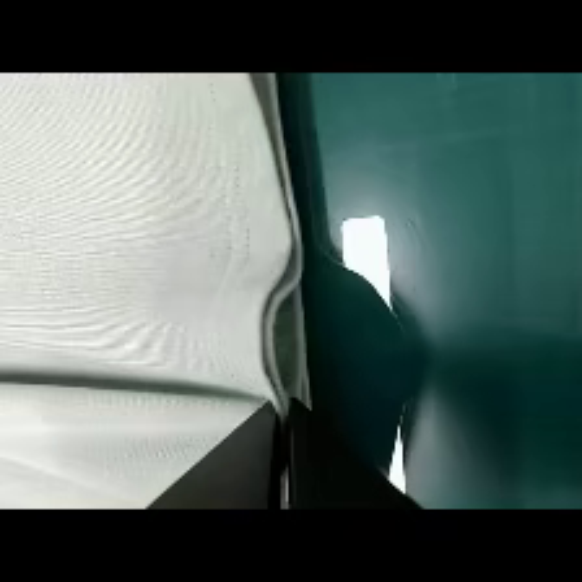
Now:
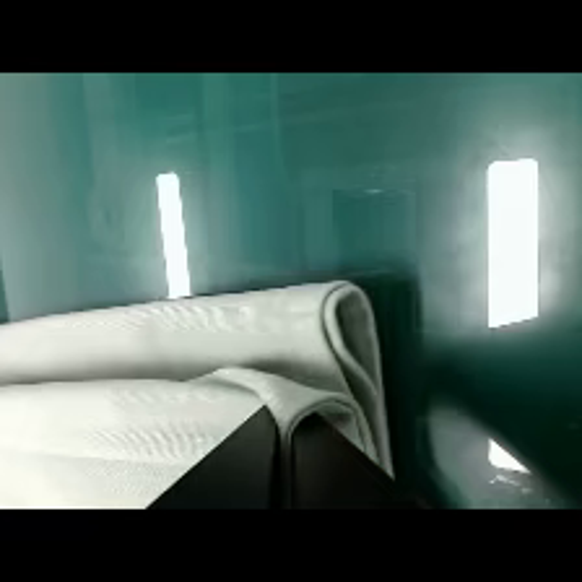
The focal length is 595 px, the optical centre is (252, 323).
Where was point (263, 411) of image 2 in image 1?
on the gripper
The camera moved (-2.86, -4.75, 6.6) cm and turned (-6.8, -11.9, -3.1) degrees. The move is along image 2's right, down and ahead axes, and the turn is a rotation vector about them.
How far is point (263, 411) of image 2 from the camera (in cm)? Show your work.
Match in image 1: it moves with the camera, so can't triangulate
Depth: about 15.3 cm
